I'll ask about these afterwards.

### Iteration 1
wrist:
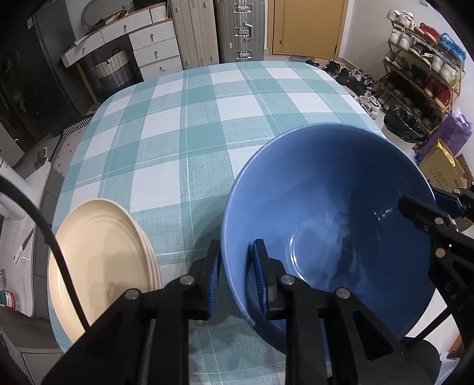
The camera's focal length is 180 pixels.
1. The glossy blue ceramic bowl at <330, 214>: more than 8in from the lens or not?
No
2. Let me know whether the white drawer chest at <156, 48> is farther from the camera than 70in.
No
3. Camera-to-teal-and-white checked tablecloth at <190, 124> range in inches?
11.7in

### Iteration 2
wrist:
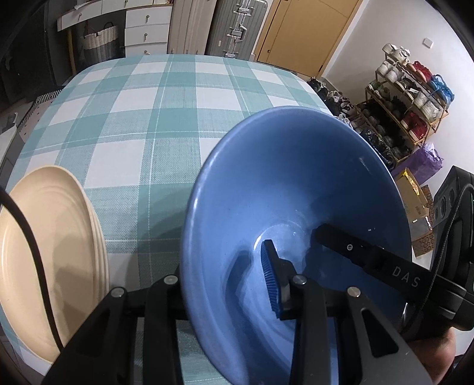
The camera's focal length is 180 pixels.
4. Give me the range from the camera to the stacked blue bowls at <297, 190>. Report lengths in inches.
5.7in
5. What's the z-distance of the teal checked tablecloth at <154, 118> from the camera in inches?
9.3in

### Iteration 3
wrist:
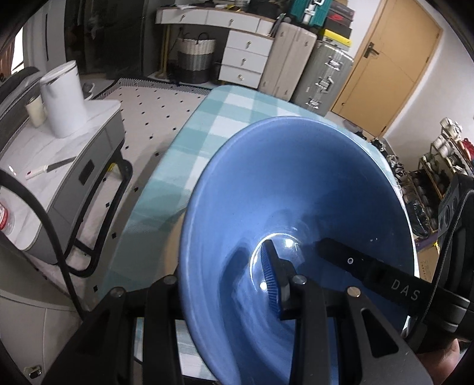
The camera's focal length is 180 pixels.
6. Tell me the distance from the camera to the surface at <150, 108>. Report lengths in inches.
42.0in
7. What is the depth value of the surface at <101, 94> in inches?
43.2in
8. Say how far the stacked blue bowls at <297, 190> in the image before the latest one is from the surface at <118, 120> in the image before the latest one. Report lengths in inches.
10.4in
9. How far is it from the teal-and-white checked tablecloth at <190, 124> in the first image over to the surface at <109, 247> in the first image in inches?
9.1in
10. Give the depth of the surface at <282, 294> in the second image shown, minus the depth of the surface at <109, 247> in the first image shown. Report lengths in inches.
-4.0in
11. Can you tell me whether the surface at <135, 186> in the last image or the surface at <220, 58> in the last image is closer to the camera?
The surface at <135, 186> in the last image
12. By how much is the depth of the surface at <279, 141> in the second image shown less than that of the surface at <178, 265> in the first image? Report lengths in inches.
2.9in
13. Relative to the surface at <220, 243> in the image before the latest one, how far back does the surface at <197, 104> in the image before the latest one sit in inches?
6.9in
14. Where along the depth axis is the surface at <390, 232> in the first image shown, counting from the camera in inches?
5.1in
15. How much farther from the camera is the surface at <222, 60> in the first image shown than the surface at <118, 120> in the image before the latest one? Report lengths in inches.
38.5in
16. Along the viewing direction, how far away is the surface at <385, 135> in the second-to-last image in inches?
40.9in
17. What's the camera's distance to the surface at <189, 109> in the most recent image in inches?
44.8in
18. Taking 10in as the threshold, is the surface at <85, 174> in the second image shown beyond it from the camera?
No
